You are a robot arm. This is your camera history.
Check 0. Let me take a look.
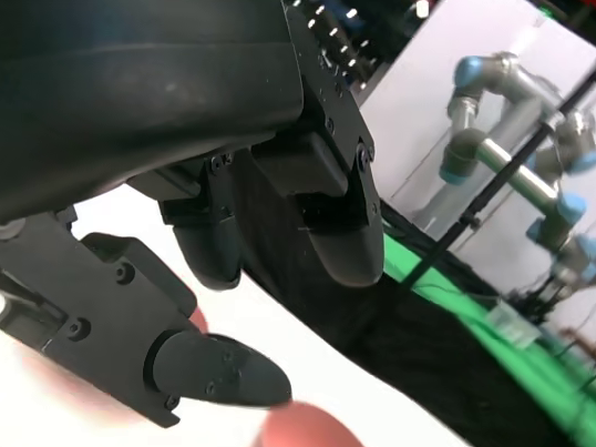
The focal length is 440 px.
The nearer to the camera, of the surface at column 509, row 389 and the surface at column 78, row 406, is the surface at column 78, row 406.
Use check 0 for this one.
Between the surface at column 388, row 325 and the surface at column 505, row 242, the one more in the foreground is the surface at column 388, row 325.
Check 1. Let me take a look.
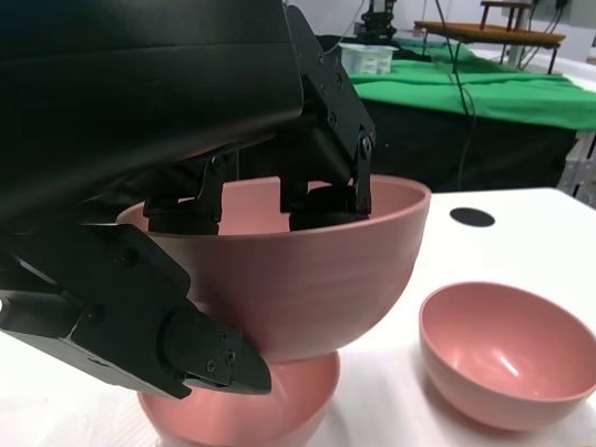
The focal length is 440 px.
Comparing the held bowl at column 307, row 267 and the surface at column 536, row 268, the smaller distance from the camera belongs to the held bowl at column 307, row 267.
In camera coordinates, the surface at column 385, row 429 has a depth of 29.1 cm.
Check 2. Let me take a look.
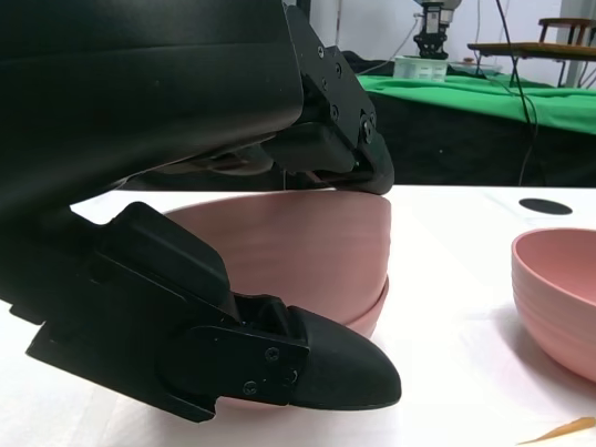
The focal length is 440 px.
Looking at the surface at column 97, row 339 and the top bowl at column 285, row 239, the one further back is the top bowl at column 285, row 239.
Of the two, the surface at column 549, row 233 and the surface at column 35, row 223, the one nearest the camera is the surface at column 35, row 223.
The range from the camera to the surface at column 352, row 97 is 13.1 cm.
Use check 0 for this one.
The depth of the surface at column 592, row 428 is 86.1 cm.
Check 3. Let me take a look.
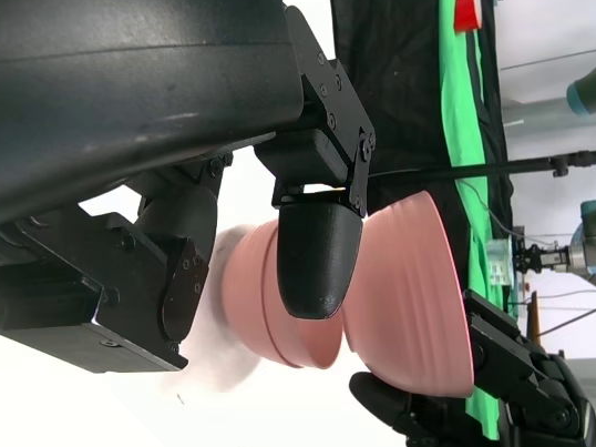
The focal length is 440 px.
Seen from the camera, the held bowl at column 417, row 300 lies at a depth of 20.9 cm.
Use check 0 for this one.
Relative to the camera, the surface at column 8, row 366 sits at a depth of 28.6 cm.
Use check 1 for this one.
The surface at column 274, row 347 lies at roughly 14.2 cm from the camera.
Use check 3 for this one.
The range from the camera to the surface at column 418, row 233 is 21.8 cm.
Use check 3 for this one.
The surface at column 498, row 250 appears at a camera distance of 105.5 cm.
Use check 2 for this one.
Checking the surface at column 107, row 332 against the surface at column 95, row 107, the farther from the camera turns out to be the surface at column 107, row 332.
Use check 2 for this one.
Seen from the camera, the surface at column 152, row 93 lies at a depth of 6.6 cm.
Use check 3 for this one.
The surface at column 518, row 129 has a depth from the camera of 213.3 cm.
